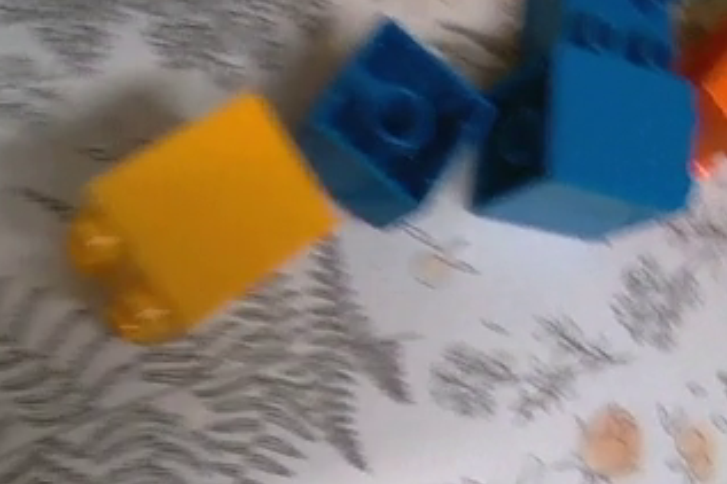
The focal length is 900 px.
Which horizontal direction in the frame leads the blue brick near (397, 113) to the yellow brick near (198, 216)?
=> left
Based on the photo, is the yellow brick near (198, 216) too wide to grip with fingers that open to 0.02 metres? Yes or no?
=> yes
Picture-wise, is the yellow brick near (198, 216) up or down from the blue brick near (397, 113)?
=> down
